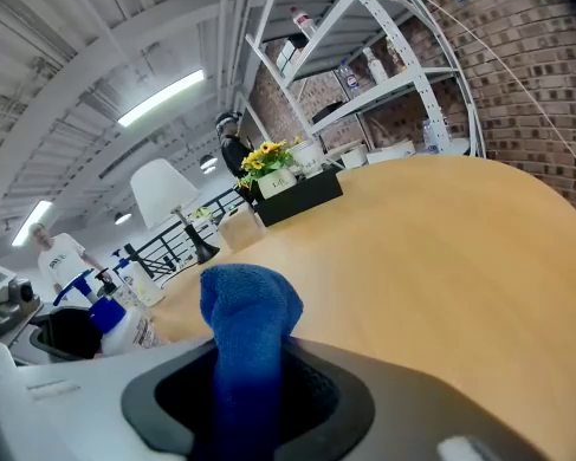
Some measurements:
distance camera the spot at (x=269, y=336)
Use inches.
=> 2.9 inches
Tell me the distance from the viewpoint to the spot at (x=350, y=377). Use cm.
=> 5.4 centimetres
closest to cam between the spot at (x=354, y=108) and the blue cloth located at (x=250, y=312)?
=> The blue cloth located at (x=250, y=312)
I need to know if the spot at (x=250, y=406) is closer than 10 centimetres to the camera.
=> Yes
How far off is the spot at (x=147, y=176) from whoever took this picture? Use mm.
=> 418 millimetres
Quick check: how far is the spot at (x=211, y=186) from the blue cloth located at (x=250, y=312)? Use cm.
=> 449.9 centimetres
